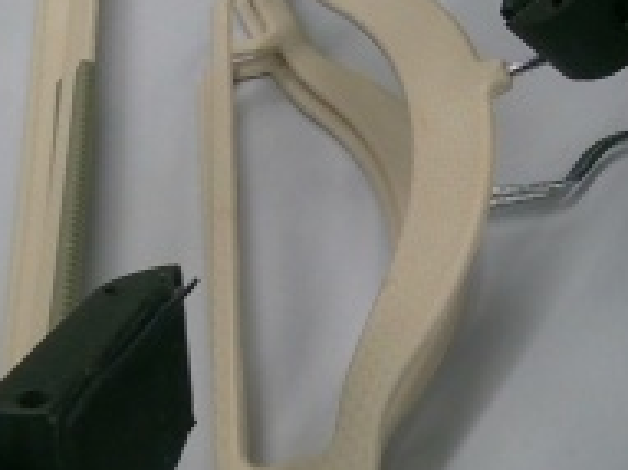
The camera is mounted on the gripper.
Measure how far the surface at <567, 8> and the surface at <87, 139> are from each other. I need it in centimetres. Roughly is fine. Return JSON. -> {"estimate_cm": 16}
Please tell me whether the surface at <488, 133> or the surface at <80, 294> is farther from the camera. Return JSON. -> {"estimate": "surface at <80, 294>"}
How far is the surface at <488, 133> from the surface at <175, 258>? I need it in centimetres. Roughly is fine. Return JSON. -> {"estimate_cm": 10}
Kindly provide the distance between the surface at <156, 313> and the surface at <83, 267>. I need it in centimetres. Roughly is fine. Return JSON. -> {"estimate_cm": 13}
